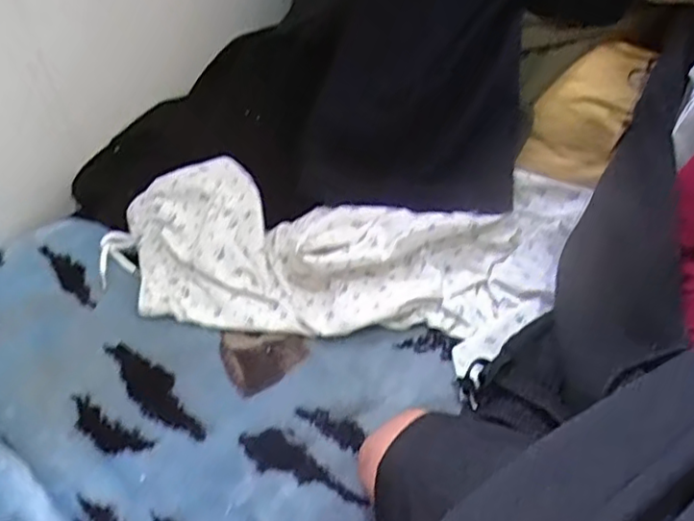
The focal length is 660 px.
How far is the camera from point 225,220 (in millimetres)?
716

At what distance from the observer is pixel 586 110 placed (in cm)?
67.5

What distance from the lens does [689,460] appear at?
1.238 ft

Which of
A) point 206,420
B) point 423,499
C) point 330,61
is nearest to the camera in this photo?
point 423,499

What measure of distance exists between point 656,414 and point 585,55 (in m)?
0.373

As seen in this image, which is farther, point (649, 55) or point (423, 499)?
point (649, 55)

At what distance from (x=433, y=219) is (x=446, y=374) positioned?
0.167 m

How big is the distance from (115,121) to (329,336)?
0.412 m

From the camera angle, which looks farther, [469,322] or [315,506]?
[469,322]

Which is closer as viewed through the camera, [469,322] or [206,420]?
[206,420]

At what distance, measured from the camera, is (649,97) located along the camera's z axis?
1.914 ft

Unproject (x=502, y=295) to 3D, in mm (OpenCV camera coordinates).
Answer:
(166, 37, 701)

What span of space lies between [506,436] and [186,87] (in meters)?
0.632

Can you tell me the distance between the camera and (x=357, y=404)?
0.650 m

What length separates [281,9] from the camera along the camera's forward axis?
2.933 feet

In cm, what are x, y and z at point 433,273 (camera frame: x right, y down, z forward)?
(9.3, 1.4, 70.6)

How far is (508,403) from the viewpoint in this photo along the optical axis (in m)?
0.587

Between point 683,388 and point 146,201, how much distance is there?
1.871 feet

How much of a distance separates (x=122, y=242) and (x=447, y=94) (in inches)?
15.78

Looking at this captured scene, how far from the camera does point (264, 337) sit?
673mm

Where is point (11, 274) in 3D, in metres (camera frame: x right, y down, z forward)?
(-0.371, 0.015, 0.725)

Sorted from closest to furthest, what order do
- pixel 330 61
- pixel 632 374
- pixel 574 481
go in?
pixel 574 481
pixel 632 374
pixel 330 61

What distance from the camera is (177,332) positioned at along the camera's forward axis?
26.65 inches
